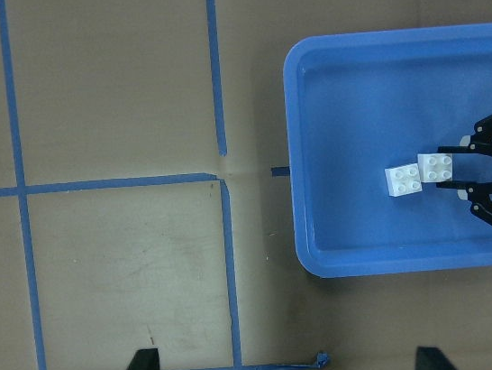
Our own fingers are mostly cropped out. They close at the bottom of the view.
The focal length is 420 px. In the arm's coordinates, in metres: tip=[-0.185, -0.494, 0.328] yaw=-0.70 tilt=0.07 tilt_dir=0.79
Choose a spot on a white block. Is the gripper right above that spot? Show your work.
White block: at (404, 181)
Going straight down, the gripper lands at: (268, 236)
Offset right in the image ≈ 0.154 m
Offset up in the image ≈ 0.062 m
Image right, in the arm's axes = (cos(yaw), sin(yaw)) = (cos(-0.70), sin(-0.70)) = (0.765, -0.644)
Image up, in the arm's axes = (-sin(yaw), cos(yaw)) = (0.644, 0.765)
Move = offset right * image right + offset up * image up = 0.154 * (0.765, -0.644) + 0.062 * (0.644, 0.765) = (0.158, -0.052) m
Goal = tip + move = (-0.185, -0.494) + (0.158, -0.052) = (-0.027, -0.546) m
Length of the move = sqrt(0.158^2 + (-0.052)^2) = 0.166 m
Lined up (within 0.02 m)? 0.166 >= 0.02, so no
